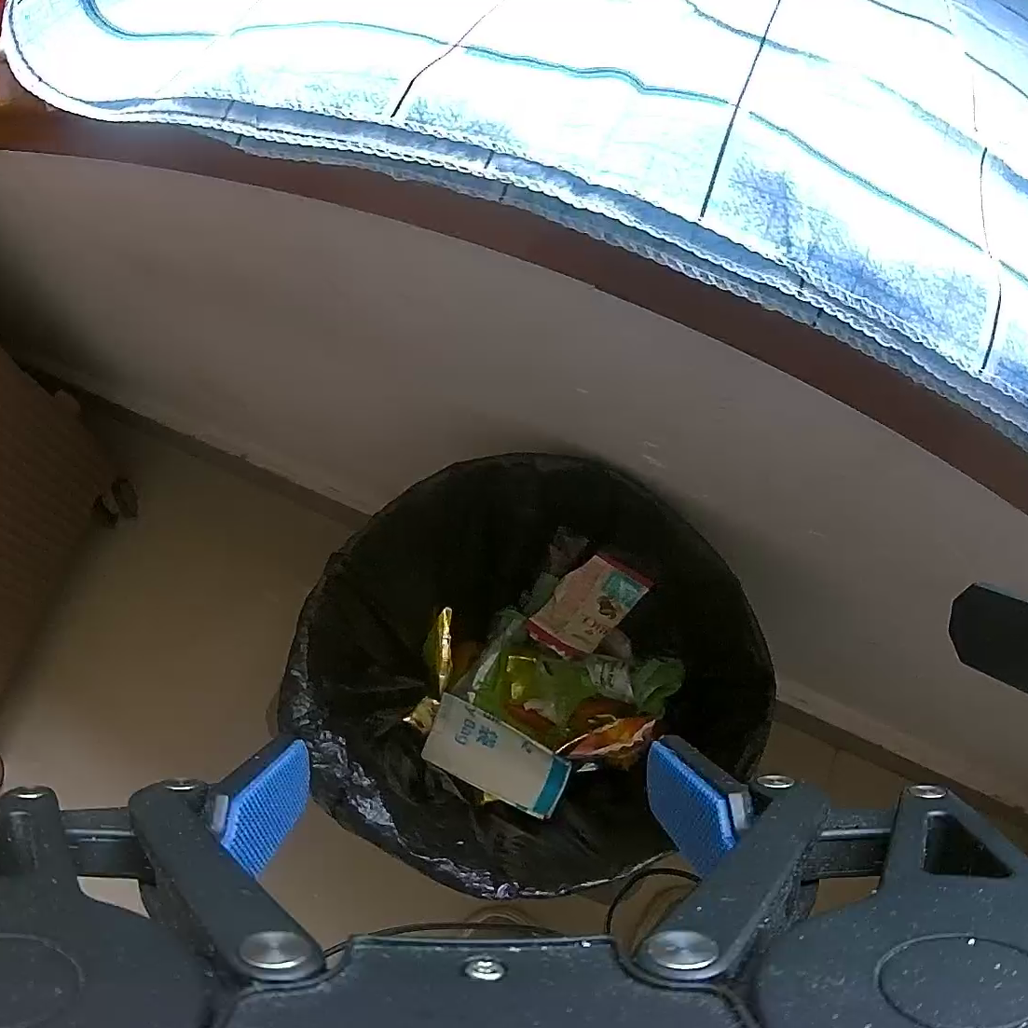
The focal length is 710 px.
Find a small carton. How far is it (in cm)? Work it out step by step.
Location: (498, 753)
Edges: (434, 724), (559, 797)
Apparent span = sqrt((559 - 434)^2 + (797 - 724)^2) = 145 px
Real span ≈ 11.9 cm
Distance from the camera = focal length * real span / apparent span = 710 * 11.9 / 145 = 58.3 cm
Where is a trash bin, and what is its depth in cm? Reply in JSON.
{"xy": [535, 674], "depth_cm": 56.9}
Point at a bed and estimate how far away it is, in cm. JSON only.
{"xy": [767, 164], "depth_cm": 19.1}
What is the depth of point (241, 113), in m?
0.21
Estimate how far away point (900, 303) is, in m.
0.19
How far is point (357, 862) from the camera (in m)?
0.75
